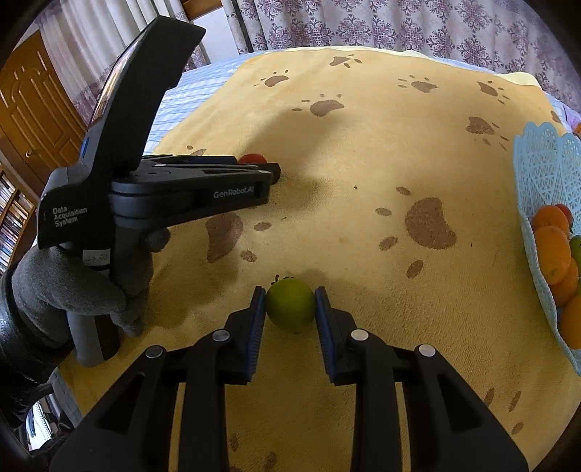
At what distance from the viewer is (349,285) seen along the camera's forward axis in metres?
0.129

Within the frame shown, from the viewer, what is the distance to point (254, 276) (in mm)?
149

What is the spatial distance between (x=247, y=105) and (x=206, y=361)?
315mm

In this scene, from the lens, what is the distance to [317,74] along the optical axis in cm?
28.6

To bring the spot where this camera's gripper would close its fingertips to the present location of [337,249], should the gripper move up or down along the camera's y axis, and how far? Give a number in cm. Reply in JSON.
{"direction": "up", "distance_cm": 2.9}

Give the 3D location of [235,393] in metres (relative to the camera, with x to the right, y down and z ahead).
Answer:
(-0.031, 0.092, 0.107)

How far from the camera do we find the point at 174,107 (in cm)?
40.0

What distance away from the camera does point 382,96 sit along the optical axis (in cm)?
22.0

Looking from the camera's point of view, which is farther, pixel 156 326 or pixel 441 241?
pixel 156 326

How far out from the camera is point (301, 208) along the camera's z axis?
0.168 metres

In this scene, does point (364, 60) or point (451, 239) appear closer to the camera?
point (451, 239)

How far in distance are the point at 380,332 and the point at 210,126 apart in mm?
305

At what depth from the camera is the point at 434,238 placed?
0.125 m

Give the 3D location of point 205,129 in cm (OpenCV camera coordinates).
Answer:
(-11.3, -14.9, 26.5)

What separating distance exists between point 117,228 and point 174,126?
1.204 feet

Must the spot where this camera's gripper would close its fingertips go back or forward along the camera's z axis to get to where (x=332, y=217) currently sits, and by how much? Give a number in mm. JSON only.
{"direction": "forward", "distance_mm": 28}

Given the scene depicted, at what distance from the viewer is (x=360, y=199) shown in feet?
0.520

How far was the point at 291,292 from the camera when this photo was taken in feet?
0.369

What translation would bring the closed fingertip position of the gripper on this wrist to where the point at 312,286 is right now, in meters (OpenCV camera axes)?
(0.014, -0.007, 0.006)

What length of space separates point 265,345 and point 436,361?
0.095 meters

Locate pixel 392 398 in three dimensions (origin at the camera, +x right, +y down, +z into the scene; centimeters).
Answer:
(3.0, 4.5, 4.6)

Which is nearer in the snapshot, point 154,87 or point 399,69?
point 154,87

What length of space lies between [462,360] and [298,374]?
9.6 cm

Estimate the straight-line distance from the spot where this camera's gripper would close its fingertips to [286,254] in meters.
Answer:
0.034

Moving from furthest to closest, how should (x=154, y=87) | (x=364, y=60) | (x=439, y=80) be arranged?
(x=364, y=60) > (x=439, y=80) > (x=154, y=87)

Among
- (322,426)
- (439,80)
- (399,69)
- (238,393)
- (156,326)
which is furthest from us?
(399,69)

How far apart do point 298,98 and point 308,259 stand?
0.227m
